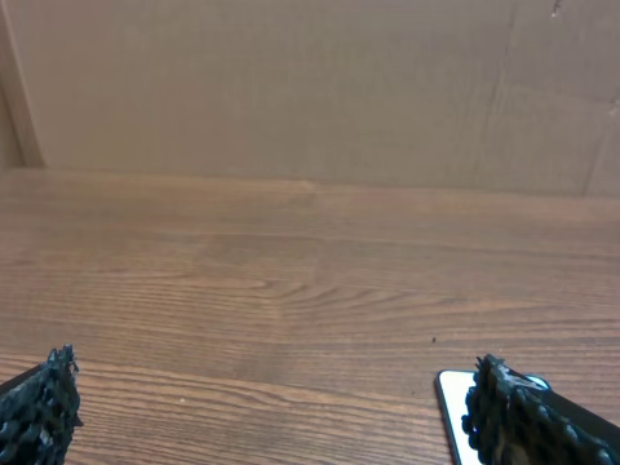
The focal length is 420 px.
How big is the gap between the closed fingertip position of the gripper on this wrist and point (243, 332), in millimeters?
259

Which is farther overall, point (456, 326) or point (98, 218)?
point (98, 218)

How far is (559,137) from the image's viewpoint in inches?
22.46

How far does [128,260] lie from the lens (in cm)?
43.5

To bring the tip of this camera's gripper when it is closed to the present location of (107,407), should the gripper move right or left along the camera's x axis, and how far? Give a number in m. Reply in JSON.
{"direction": "left", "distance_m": 0.131}

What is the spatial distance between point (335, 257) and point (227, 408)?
20.8cm

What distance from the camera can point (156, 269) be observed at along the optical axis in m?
0.422

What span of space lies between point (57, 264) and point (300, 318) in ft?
0.880

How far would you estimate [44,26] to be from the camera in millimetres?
552

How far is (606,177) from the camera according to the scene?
59.0 centimetres

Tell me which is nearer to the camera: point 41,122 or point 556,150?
point 556,150

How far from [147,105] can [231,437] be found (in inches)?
19.45

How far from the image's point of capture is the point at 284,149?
1.994 feet

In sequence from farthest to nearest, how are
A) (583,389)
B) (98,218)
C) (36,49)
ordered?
(36,49) → (98,218) → (583,389)

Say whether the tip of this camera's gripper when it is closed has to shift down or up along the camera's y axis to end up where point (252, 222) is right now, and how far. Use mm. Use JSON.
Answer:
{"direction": "up", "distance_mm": 46}

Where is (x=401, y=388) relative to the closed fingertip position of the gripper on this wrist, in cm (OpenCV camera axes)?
(7.2, 7.7, 20.8)

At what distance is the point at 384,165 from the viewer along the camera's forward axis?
0.608m

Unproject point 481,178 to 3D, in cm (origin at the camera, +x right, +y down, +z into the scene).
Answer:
(23.8, -7.5, 60.5)

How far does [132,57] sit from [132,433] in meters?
0.498

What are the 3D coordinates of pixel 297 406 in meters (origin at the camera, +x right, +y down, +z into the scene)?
(-0.009, 0.118, 0.286)

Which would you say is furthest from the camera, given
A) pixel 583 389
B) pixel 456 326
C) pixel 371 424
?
pixel 456 326

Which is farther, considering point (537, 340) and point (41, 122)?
point (41, 122)

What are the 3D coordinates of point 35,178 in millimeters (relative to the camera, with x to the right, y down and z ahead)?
(-427, -84, 620)

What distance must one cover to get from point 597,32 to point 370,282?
40.7cm

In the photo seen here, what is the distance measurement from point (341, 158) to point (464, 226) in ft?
0.637

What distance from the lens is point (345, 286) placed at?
40.5 cm

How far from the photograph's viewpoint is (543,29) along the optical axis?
515 millimetres
